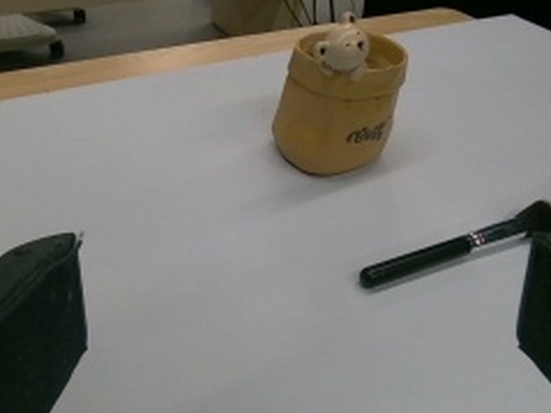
range to the spot at pixel (282,181)	34.5 centimeters
the spot at pixel (252,139) z distance from camera	38.3 centimeters
the spot at pixel (178,234) depth	29.4 centimeters
measured depth of the spot at pixel (340,259)	29.2 centimeters
depth reading for the spot at pixel (146,245)	28.4 centimeters
straight-line distance the spot at pixel (178,234) to the spot at pixel (340,259)	9.6 centimeters
direct distance the spot at pixel (31,104)–the spot at pixel (146,245)	19.2 centimeters
depth of the spot at pixel (17,49)	170.2 centimeters
